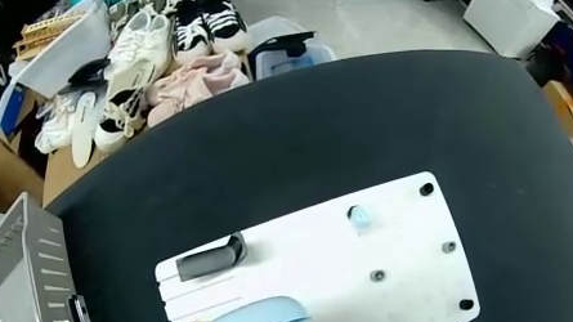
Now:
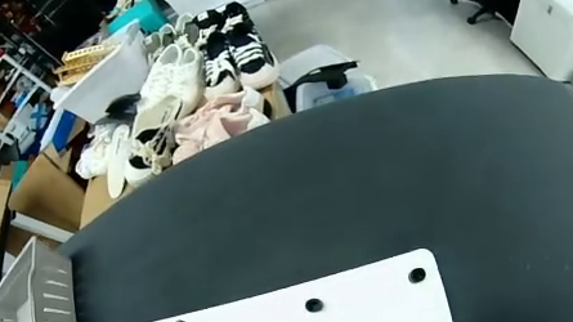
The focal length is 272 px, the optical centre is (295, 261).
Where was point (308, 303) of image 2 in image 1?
[350, 210]
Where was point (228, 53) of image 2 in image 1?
[201, 19]
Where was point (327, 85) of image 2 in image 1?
[287, 53]
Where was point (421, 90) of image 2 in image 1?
[408, 58]
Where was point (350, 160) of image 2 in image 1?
[360, 105]
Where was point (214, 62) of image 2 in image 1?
[187, 28]
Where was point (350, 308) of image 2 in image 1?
[377, 216]
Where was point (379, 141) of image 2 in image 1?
[380, 93]
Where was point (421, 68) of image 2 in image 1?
[374, 40]
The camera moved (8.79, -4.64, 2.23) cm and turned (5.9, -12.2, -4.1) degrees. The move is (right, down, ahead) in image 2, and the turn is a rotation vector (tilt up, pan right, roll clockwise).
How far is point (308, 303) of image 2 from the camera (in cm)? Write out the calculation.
In image 1: (350, 210)
Lens distortion: small
With the camera's turn undone = (350, 210) rotated by (-5.9, 12.2, 4.1) degrees = (416, 242)
Shift in x = 416 - 308 = 108 px
Pixels from centre = 416 - 295 = 121 px
Depth = (focal length * move right - pixels from centre * move ahead) / shift = (272 * 8.79 - 121 * 2.23) / 108 = (2390.88 - 269.83) / 108 = 2121.05 / 108 = 19.6 cm
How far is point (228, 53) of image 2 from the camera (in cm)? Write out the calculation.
In image 1: (201, 19)
Lens distortion: too large to triangulate
Estimated depth ~ 55.6 cm
